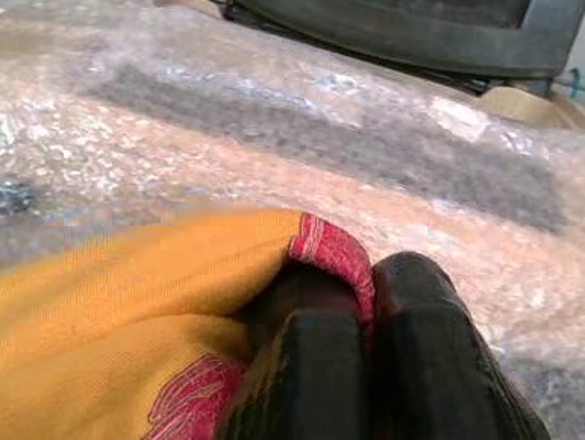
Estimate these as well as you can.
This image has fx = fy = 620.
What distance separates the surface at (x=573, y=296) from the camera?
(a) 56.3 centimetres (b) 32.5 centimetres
(b)
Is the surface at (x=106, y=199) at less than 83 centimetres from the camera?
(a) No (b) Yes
(b)
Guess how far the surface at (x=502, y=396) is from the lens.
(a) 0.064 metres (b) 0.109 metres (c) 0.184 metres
(a)
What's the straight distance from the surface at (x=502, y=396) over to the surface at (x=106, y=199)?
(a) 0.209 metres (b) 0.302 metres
(b)
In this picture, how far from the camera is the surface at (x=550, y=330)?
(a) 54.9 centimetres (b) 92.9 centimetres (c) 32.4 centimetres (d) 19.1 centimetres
(c)
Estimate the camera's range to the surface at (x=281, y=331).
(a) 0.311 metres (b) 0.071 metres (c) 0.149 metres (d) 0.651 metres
(b)
